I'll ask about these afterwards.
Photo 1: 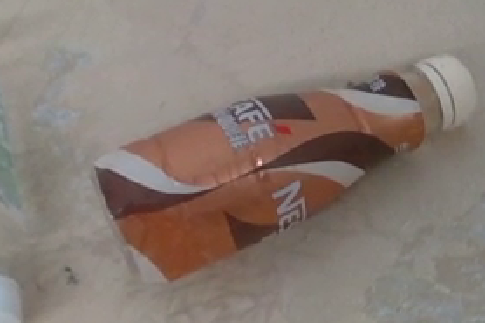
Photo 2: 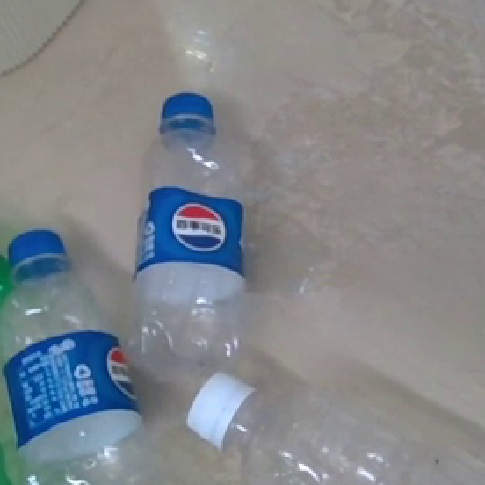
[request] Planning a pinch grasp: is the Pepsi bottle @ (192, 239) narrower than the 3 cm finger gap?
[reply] Nope.
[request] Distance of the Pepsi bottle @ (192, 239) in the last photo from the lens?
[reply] 33.4 cm.
